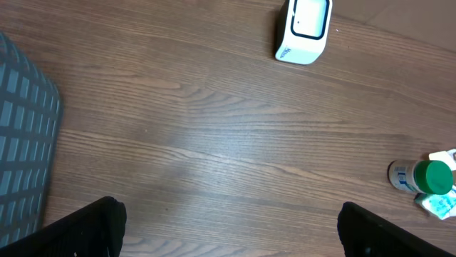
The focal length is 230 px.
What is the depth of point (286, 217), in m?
0.46
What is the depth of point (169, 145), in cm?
42.8
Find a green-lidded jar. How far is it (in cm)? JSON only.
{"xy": [422, 175], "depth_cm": 44.1}
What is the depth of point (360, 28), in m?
0.56
